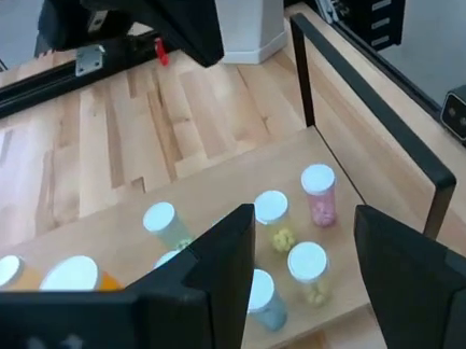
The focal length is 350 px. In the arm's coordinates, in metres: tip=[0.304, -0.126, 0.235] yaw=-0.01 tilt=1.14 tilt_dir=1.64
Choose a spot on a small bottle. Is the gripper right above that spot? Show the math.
Small bottle: pixel (308, 259)
Where the gripper would land: below the picture
Gap right in the picture: about -0.009 m
Gap up in the picture: about 0.054 m
Picture right, in the arm's axes = (cos(yaw), sin(yaw)) = (cos(-0.01), sin(-0.01)) = (1.000, -0.010)
Picture up, in the arm's axes = (-sin(yaw), cos(yaw)) = (0.010, 1.000)
Move = gap right * picture right + gap up * picture up = -0.009 * (1.000, -0.010) + 0.054 * (0.010, 1.000) = (-0.008, 0.054) m
Goal = tip + move = (0.304, -0.126) + (-0.008, 0.054) = (0.296, -0.072) m
Distance to move = sqrt((-0.008)^2 + 0.054^2) = 0.055 m
Lined up (within 0.02 m)? 0.055 >= 0.02, so no
